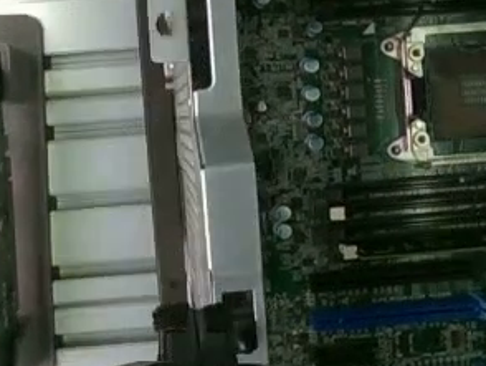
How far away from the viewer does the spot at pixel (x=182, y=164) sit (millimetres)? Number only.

301

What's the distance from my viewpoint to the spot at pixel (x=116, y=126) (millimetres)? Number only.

361

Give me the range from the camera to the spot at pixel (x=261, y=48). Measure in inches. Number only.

13.7

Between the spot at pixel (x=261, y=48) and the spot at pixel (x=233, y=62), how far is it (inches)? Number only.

5.4

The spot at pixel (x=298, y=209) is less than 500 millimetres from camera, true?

Yep

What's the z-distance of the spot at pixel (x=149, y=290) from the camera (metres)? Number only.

0.372

